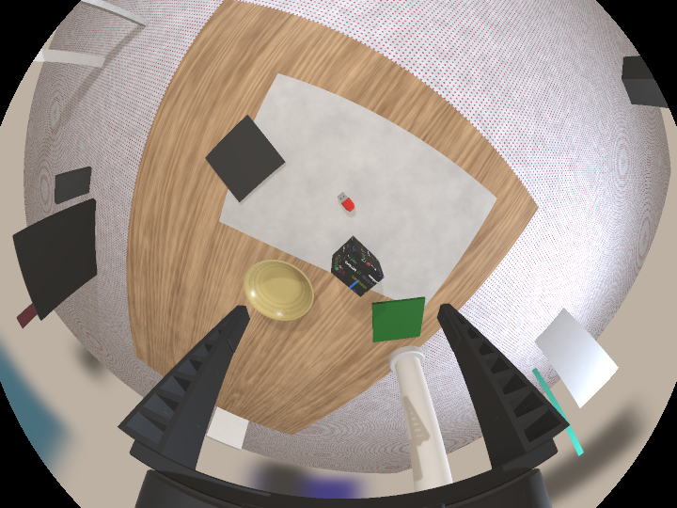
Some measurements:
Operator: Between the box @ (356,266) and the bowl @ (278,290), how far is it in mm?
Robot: ~175 millimeters
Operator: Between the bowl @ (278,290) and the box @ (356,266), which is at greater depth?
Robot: the bowl
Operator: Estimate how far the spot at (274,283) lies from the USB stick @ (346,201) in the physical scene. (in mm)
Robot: ~204 millimeters
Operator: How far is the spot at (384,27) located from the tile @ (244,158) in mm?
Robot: ~994 millimeters
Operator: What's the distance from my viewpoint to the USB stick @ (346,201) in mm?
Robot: ~342 millimeters
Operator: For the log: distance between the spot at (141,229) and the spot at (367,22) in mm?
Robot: ~1176 millimeters
